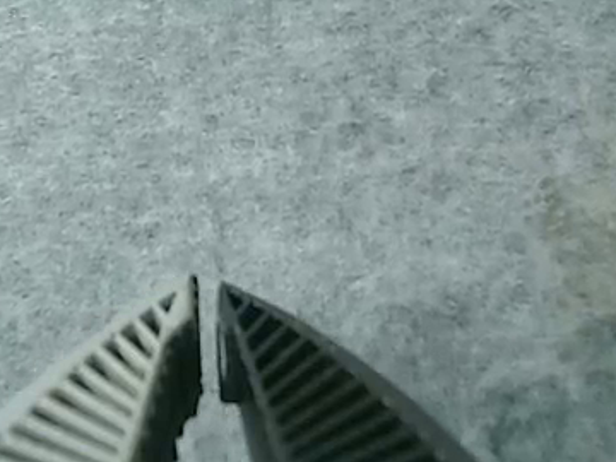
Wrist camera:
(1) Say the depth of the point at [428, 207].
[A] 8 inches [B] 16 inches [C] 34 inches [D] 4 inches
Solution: A
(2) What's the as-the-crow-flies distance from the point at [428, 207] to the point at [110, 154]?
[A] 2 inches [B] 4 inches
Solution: B
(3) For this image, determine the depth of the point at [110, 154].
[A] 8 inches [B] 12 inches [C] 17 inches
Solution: A
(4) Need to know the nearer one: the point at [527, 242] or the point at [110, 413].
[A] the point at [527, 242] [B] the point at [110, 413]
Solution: B
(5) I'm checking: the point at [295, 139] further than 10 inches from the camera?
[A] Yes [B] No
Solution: B
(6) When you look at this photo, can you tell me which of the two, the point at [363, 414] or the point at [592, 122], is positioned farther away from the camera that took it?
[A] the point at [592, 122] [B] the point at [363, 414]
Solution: A
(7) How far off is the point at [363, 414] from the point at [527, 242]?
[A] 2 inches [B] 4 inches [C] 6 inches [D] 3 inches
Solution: B
